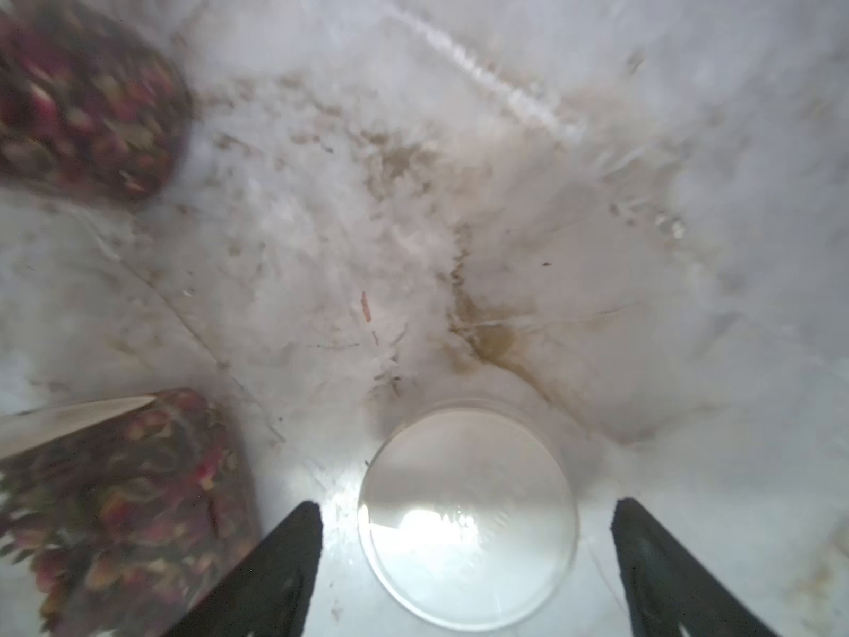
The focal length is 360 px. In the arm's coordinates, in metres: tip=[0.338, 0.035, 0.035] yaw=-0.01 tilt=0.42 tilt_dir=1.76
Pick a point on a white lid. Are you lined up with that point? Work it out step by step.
White lid: at (467, 502)
Where the gripper would land: (473, 503)
Gap right in the picture ≈ -0.001 m
Gap up in the picture ≈ 0.000 m
Picture right, in the arm's axes = (cos(yaw), sin(yaw)) = (cos(-0.01), sin(-0.01)) = (1.000, -0.010)
Picture up, in the arm's axes = (-sin(yaw), cos(yaw)) = (0.010, 1.000)
Move = gap right × picture right + gap up × picture up = -0.001 × (1.000, -0.010) + 0.000 × (0.010, 1.000) = (-0.001, 0.000) m
Target = tip + move = (0.338, 0.035) + (-0.001, 0.000) = (0.337, 0.035) m
Distance to move = √((-0.001)² + 0.000²) = 0.001 m
Lined up (within 0.02 m)? 0.001 < 0.02, so yes
